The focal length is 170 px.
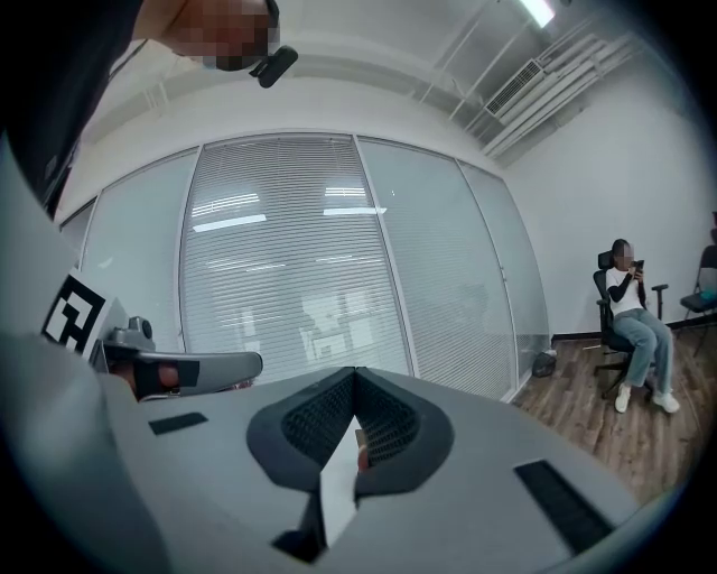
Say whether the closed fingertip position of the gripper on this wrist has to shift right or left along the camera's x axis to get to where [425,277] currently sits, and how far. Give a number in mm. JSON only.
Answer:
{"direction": "right", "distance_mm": 397}

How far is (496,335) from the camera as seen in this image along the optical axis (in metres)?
1.057

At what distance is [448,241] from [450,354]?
74.3 centimetres

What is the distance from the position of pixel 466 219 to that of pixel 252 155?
5.305 ft

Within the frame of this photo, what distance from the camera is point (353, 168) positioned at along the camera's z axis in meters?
0.976

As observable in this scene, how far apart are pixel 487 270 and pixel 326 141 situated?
5.076 feet

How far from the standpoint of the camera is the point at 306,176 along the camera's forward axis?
874 mm

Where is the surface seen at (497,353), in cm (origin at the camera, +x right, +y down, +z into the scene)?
(107.5, 53.4, 103.4)

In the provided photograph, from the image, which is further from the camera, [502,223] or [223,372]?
[502,223]

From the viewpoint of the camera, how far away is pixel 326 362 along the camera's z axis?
28.30 inches

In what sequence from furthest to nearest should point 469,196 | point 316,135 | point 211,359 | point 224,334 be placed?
point 469,196, point 316,135, point 224,334, point 211,359

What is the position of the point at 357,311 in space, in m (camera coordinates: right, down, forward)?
(-0.003, 0.129, 0.811)

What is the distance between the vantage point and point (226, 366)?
10.2cm

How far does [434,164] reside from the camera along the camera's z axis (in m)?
1.235

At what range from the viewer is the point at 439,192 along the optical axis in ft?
3.808

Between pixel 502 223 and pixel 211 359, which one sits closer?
pixel 211 359

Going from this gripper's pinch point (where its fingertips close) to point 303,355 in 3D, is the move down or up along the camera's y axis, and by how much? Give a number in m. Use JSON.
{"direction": "down", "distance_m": 0.263}

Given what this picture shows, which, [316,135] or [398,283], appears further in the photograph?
[316,135]

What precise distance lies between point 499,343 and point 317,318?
1348mm

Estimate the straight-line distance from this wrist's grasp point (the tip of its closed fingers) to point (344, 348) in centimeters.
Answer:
69.7

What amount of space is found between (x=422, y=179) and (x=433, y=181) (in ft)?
0.357

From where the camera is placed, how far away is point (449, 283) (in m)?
1.000

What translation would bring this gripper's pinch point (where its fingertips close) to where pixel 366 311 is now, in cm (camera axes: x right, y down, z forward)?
(4.8, 7.8, 71.6)

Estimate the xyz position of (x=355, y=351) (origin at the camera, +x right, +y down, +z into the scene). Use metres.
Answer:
(-0.014, 0.317, 0.769)

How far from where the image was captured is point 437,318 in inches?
36.29

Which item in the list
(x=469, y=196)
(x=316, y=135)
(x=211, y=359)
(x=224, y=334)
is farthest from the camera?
(x=469, y=196)

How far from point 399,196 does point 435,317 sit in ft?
2.618
